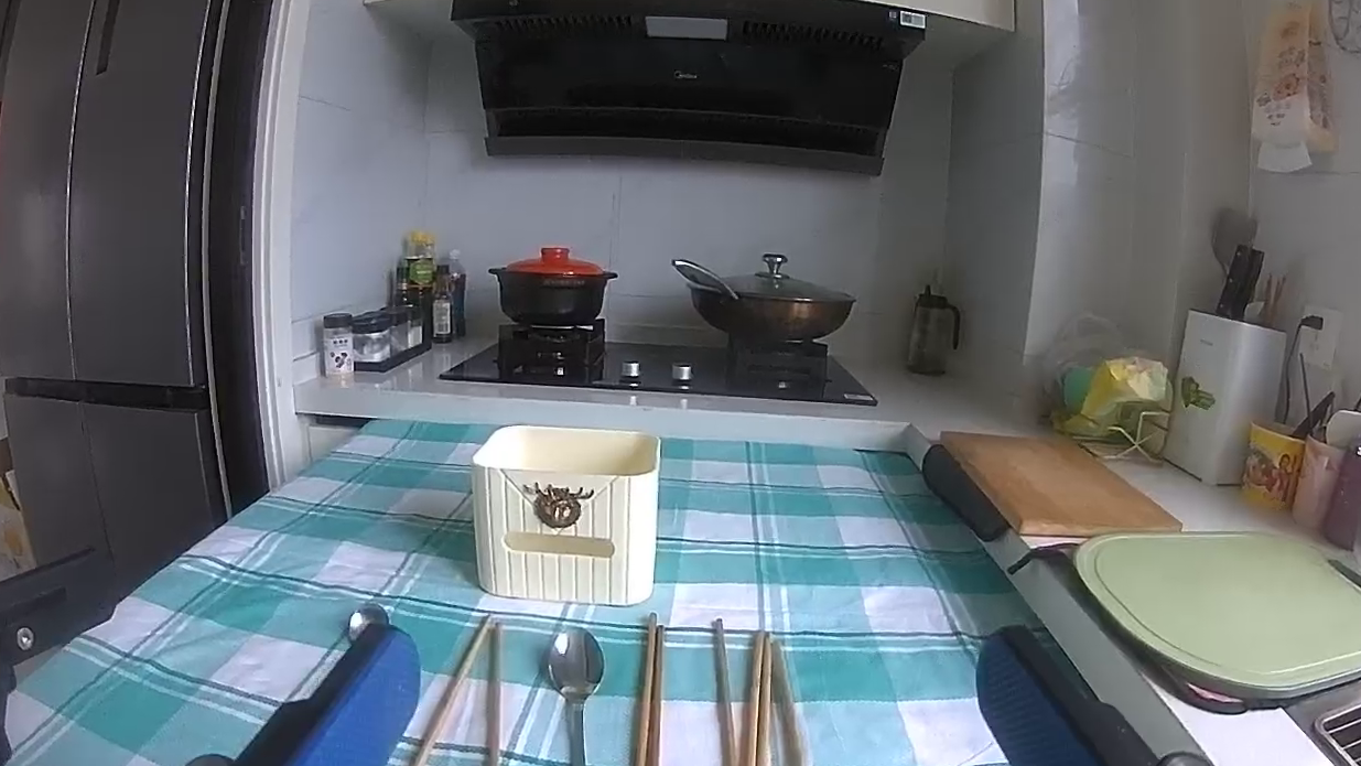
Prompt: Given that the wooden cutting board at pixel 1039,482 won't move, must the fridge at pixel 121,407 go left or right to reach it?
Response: right

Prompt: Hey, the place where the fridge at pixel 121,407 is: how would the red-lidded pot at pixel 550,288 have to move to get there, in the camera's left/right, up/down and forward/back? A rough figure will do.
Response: left: 34 inches, down: 9 inches, back: 9 inches

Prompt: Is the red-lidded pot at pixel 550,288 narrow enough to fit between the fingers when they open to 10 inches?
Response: yep

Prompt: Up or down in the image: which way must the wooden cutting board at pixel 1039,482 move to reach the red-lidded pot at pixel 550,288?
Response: up

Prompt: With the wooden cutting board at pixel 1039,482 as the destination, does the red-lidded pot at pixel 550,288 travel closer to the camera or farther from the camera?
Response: closer

